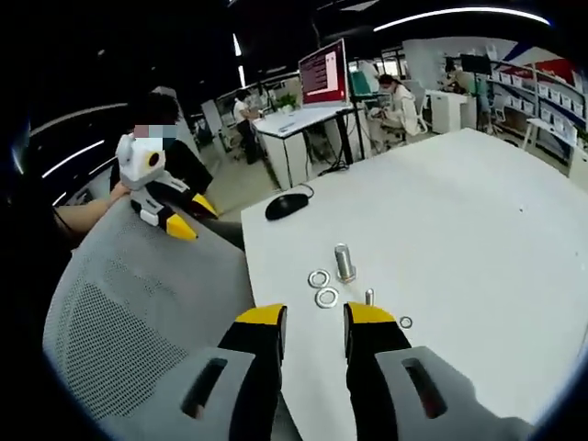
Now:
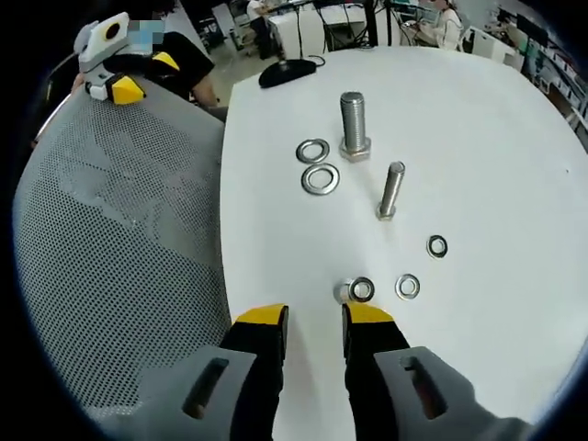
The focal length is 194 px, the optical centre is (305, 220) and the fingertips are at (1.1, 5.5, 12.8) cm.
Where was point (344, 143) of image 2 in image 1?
[338, 273]
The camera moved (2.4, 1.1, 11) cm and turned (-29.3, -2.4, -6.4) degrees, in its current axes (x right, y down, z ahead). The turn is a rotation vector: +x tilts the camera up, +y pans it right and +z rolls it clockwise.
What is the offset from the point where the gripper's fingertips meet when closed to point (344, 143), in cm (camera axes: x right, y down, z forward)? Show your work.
In image 1: (338, 273)
Lens distortion: too large to triangulate
Depth by eye ≈ 17.8 cm
Right of the camera ≈ 3.8 cm
Down from the camera ≈ -7.5 cm
From the fingertips = (right, down, depth) − fingertips = (3.8, -7.5, 17.8) − (1.1, 5.5, 12.8) = (2.7, -13.0, 5.0) cm
Between the fingers? no
